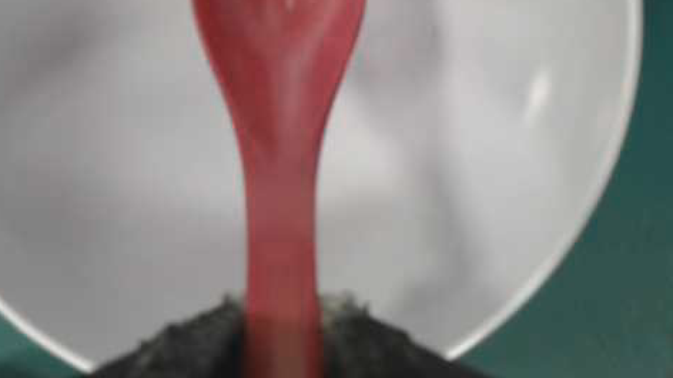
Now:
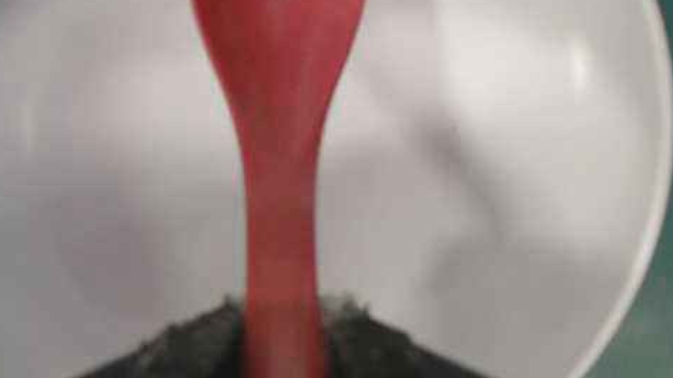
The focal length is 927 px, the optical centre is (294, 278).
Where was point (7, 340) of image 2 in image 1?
out of view
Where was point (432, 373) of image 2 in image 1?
on the gripper
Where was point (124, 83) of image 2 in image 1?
out of view
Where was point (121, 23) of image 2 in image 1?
out of view
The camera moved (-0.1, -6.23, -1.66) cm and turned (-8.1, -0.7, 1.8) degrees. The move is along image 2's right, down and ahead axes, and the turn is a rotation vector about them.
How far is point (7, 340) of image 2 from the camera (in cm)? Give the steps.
Match in image 1: out of view, so can't triangulate
Depth by eye ≈ 21.8 cm
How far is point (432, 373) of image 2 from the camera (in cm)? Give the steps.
Match in image 1: it moves with the camera, so can't triangulate
Depth by eye ≈ 10.7 cm
